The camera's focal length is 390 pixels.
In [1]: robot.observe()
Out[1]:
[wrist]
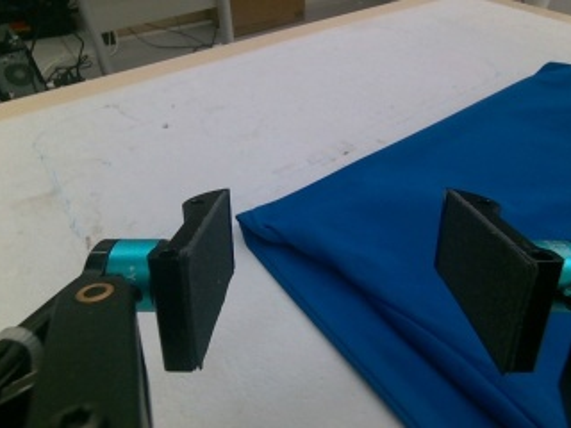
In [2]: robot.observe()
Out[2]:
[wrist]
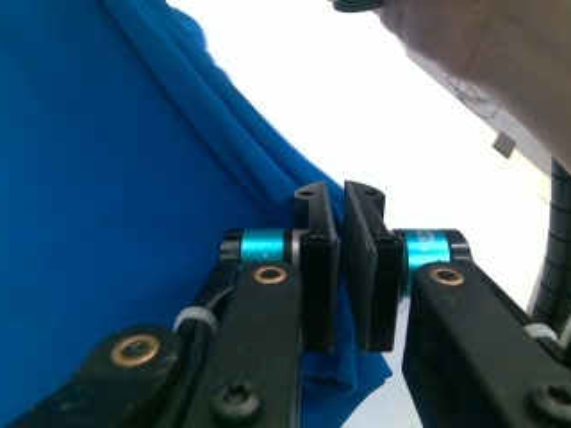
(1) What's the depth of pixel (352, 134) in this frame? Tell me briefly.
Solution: Close to 25.9 centimeters.
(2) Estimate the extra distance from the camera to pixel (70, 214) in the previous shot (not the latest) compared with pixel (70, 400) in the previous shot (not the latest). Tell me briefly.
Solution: By about 20.1 centimeters.
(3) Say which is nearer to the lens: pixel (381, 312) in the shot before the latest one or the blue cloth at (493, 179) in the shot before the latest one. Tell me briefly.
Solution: Closer: pixel (381, 312) in the shot before the latest one
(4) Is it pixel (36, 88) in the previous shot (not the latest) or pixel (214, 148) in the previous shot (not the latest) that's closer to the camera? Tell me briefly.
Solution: Looks like pixel (214, 148) in the previous shot (not the latest).
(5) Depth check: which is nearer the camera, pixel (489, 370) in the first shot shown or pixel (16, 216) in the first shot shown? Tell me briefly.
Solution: I'd say pixel (489, 370) in the first shot shown.
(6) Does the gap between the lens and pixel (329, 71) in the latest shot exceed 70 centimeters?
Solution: Nope.
